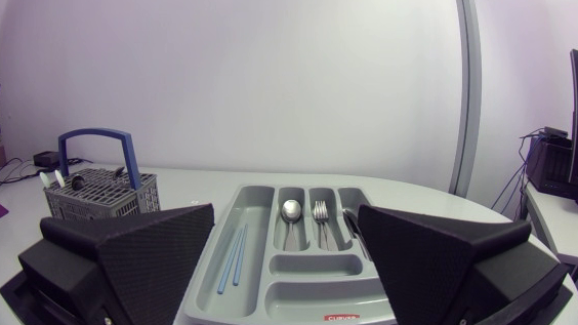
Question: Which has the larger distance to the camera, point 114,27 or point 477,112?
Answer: Point 114,27.

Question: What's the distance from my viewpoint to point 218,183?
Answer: Roughly 69.4 cm.

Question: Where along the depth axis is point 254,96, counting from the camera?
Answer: Roughly 75.1 cm.

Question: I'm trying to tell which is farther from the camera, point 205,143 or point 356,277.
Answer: Point 205,143.

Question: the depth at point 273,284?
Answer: Roughly 26.0 cm.

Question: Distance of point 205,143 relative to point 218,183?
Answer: Roughly 18.5 cm.

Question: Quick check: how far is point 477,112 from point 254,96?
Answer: Roughly 71.9 cm.

